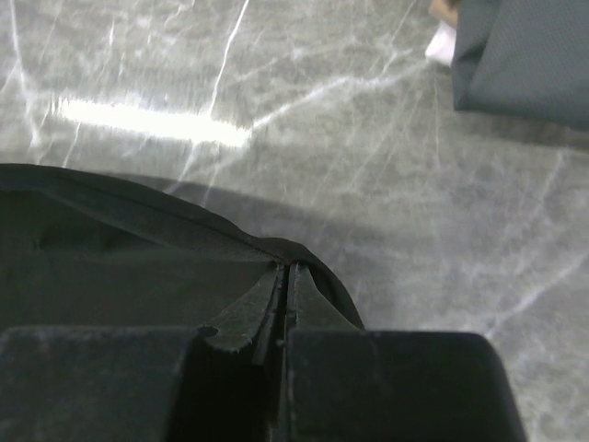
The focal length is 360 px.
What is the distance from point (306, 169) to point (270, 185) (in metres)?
0.027

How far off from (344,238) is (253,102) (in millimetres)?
107

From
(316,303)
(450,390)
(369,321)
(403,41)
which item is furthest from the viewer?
(369,321)

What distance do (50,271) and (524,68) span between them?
31.3 cm

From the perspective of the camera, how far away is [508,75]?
0.150 m

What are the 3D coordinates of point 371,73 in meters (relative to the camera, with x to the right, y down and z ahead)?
(0.044, -0.093, 0.228)

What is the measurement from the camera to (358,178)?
0.239 m

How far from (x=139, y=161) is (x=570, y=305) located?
31.0 centimetres

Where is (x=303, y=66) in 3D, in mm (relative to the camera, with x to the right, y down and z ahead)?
(1, -97, 229)

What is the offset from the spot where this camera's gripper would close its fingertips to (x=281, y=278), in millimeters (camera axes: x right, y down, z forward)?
(-1, 0, -36)

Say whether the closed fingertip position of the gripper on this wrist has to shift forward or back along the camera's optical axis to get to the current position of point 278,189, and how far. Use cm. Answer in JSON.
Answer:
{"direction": "forward", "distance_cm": 9.3}

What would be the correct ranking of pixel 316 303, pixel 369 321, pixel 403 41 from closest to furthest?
pixel 316 303
pixel 403 41
pixel 369 321

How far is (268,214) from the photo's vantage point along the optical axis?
245 mm

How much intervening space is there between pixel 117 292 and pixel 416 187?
22.3 cm

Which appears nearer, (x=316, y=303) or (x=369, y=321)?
(x=316, y=303)

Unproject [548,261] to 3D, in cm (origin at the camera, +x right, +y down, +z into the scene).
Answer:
(16.6, 2.8, 24.2)

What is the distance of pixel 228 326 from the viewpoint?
0.251ft

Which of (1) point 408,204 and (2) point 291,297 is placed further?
(1) point 408,204

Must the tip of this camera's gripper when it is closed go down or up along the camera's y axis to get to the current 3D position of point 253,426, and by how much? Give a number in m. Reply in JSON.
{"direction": "down", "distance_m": 0.020}

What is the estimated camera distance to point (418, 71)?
22.7cm

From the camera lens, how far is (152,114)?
23.8 cm

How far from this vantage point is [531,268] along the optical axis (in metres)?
0.243

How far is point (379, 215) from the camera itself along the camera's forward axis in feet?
0.794

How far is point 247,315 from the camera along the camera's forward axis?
8.4 cm

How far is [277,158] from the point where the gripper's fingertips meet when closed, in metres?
0.108

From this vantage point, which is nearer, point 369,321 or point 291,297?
point 291,297

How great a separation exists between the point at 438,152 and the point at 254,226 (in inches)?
5.15
